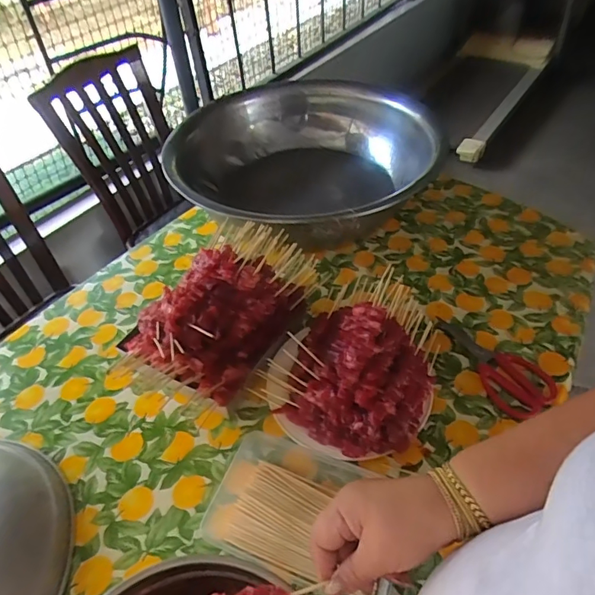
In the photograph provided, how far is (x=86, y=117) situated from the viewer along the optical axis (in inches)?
53.99

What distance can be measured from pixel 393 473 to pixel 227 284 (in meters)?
0.370

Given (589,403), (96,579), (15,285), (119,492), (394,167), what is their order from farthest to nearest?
(15,285), (394,167), (119,492), (96,579), (589,403)

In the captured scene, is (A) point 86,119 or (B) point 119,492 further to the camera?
(A) point 86,119

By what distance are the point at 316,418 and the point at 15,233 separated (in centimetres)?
106.3

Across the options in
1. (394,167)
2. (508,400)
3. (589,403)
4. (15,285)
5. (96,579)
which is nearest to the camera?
(589,403)

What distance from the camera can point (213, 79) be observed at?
1.851 meters

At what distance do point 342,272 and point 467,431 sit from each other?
38.5 centimetres

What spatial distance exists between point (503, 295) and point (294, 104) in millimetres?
728

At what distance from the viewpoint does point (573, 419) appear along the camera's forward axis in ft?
1.192

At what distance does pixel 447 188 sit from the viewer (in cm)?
113.8

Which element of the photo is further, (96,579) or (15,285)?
(15,285)

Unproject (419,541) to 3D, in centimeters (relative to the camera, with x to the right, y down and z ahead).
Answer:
(9.1, 18.3, 35.2)

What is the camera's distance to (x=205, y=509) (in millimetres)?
632

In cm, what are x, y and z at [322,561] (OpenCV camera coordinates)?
(2.0, 21.5, 38.2)

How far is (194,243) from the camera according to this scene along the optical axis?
1041 millimetres

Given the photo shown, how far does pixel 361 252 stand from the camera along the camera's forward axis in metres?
0.990

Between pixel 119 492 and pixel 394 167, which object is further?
pixel 394 167

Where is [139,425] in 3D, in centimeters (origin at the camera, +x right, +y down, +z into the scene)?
(-24.7, 20.0, 72.8)

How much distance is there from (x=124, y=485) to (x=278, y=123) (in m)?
0.871

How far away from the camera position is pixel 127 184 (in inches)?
60.47

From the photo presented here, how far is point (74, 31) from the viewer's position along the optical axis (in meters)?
1.376

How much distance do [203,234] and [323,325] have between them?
445 mm
